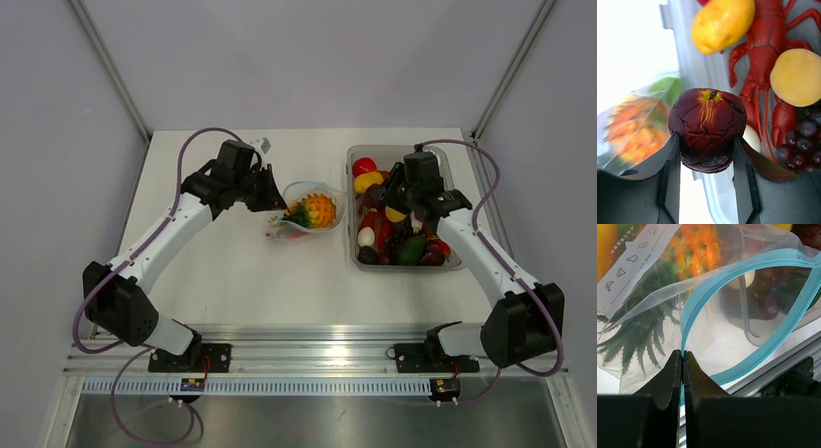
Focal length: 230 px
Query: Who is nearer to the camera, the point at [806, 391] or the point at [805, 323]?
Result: The point at [805, 323], by the look of it.
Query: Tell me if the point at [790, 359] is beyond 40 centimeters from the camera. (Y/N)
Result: Y.
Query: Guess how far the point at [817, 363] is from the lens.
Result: It's roughly 68.5 centimeters from the lens.
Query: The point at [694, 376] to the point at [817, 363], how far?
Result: 66.9 centimeters or so.
